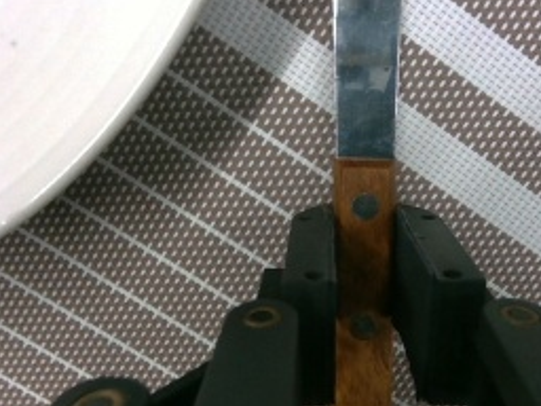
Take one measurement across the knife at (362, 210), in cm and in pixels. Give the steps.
Physical span ~ 1.1 cm
Opposite edges: (335, 210), (392, 211)
Span in pixels = sqrt((392 - 335)**2 + (211 - 210)**2) = 57 px
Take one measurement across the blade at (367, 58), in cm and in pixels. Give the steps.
Physical span ~ 1.4 cm
Opposite edges: (337, 58), (398, 58)
Span in pixels = 398 - 337 = 61 px
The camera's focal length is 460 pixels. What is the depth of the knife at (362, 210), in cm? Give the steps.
Depth = focal length * physical span / span in pixels = 460 * 1.1 / 57 = 8.9 cm
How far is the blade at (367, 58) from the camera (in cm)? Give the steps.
Depth = focal length * physical span / span in pixels = 460 * 1.4 / 61 = 10.6 cm
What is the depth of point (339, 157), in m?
0.104
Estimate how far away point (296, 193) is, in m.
0.115
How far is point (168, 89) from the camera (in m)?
0.110
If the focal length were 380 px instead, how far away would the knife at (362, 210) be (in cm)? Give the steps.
Depth = focal length * physical span / span in pixels = 380 * 1.1 / 57 = 7.3 cm
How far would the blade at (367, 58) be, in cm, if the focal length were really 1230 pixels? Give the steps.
Depth = focal length * physical span / span in pixels = 1230 * 1.4 / 61 = 28.2 cm
